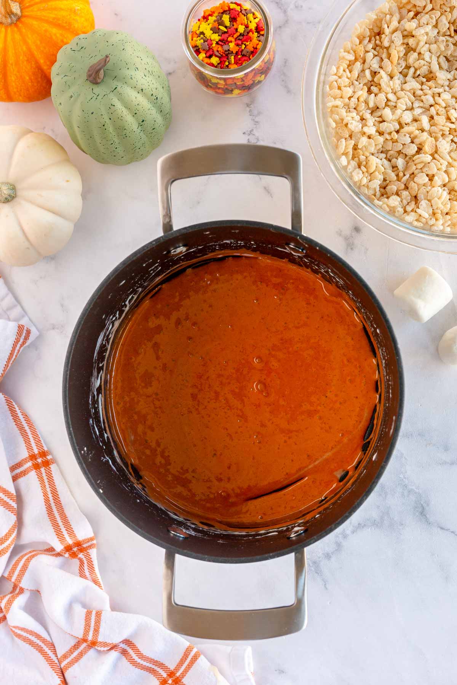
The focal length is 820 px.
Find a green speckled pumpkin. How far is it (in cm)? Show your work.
Pixel: (111, 96)
Edge pixels: (82, 35), (141, 159)
Size in pixels = sqrt((141 - 82)^2 + (159 - 35)^2) = 137 px
True size ≈ 10.7 cm
Distance = focal length * true size / size in pixels = 820 * 10.7 / 137 = 64.0 cm
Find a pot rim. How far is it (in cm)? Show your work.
Pixel: (81, 460)
Edge pixels: (229, 222), (229, 561)
Size in pixels = 561 - 222 = 339 px
True size ≈ 24.4 cm
Distance = focal length * true size / size in pixels = 820 * 24.4 / 339 = 59.0 cm
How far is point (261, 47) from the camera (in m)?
0.66
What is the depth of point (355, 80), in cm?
66.2
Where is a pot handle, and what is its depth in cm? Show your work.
Pixel: (229, 165)
Edge pixels: (157, 172), (301, 172)
Size in pixels = 301 - 157 = 144 px
True size ≈ 10.5 cm
Distance = focal length * true size / size in pixels = 820 * 10.5 / 144 = 59.8 cm
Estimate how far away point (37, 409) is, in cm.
74.0
